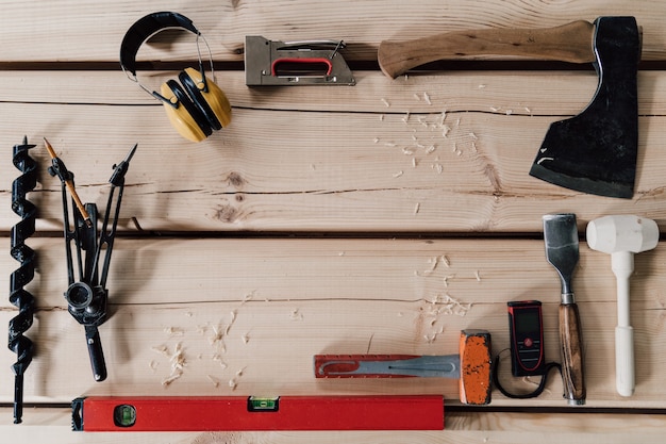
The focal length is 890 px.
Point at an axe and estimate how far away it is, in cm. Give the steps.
Location: (582, 134)
Endpoints: (386, 40), (637, 136)
Span in the image = √((637 - 386)² + (136 - 40)²) = 269 px
Physical span ≈ 38.1 cm
Depth = focal length × physical span / span in the image = 890 × 38.1 / 269 = 126.1 cm
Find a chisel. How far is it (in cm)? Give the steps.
Location: (567, 305)
Endpoints: (559, 215), (578, 405)
Span in the image = √((578 - 559)² + (405 - 215)²) = 191 px
Physical span ≈ 26.8 cm
Depth = focal length × physical span / span in the image = 890 × 26.8 / 191 = 124.9 cm
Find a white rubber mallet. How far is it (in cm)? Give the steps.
Location: (622, 266)
Endpoints: (622, 215), (625, 394)
Span in the image = √((625 - 622)² + (394 - 215)²) = 179 px
Physical span ≈ 25.0 cm
Depth = focal length × physical span / span in the image = 890 × 25.0 / 179 = 124.3 cm
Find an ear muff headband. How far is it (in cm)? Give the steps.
Location: (193, 81)
Endpoints: (139, 19), (212, 131)
Span in the image = √((212 - 139)² + (131 - 19)²) = 134 px
Physical span ≈ 18.4 cm
Depth = focal length × physical span / span in the image = 890 × 18.4 / 134 = 122.2 cm
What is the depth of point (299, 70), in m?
1.295
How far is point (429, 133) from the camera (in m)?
1.282
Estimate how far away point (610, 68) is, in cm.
124.8
